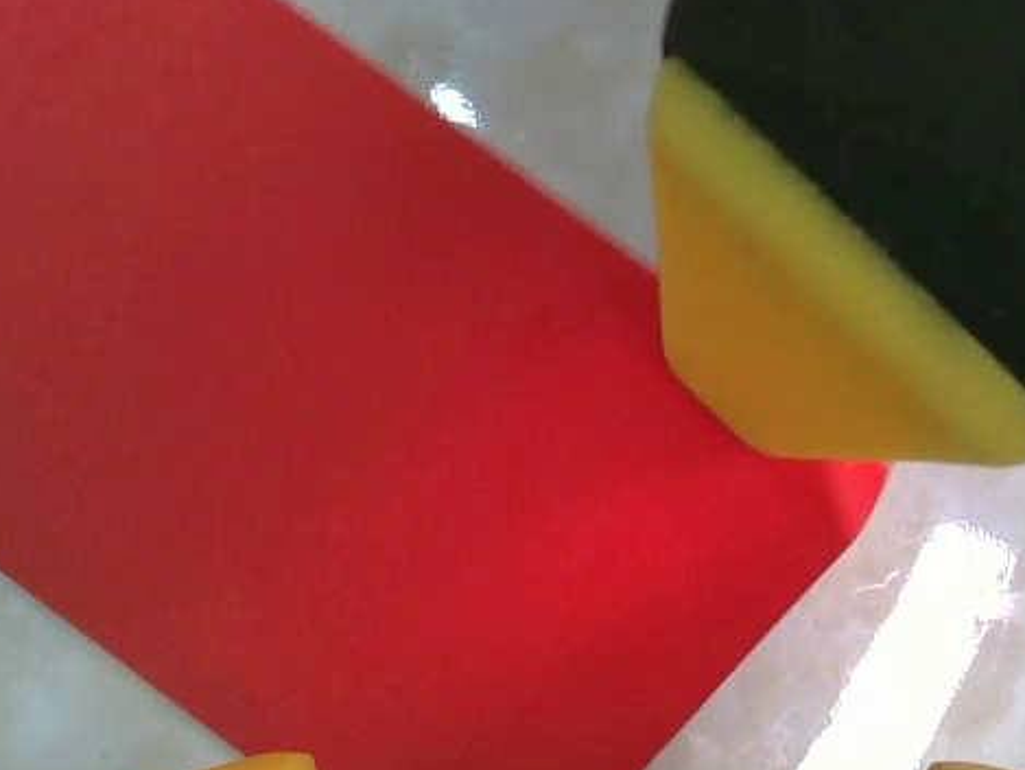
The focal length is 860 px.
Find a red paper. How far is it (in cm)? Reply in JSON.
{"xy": [307, 407], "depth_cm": 14.6}
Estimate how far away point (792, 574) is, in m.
0.15
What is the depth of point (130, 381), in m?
0.14
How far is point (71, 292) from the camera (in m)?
0.14
